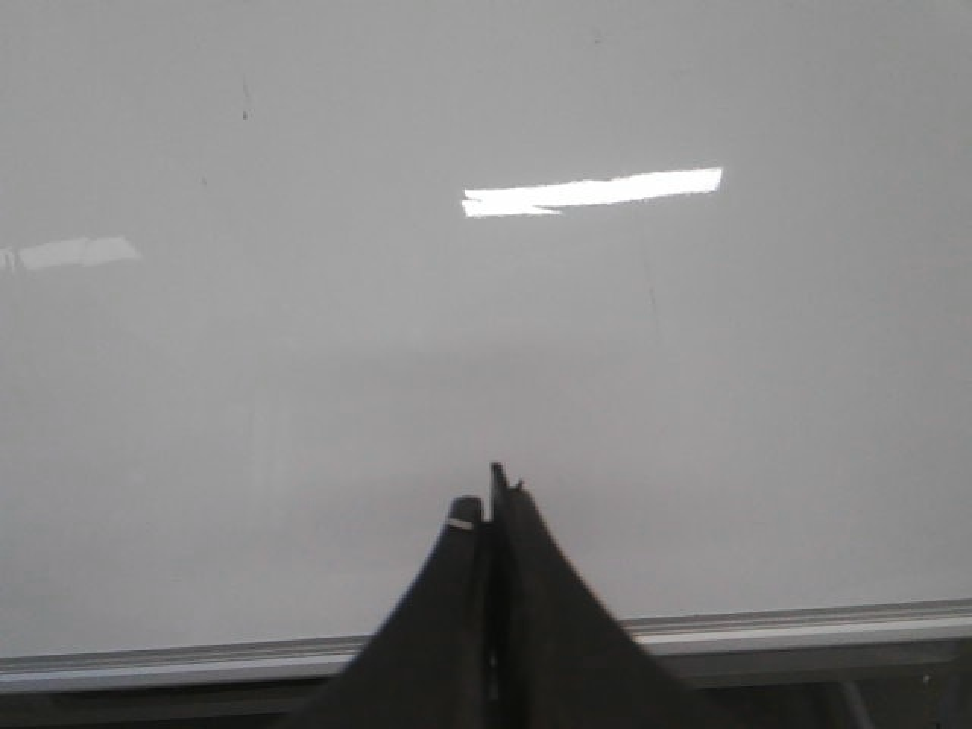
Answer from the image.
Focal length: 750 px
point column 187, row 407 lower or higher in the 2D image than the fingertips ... higher
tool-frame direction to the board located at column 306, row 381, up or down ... down
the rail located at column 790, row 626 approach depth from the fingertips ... 19 cm
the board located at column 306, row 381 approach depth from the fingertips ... 23 cm
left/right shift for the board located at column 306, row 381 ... left: 9 cm
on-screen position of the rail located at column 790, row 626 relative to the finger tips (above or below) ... below
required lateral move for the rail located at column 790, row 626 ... right
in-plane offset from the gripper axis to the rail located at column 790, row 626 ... right: 14 cm / down: 18 cm
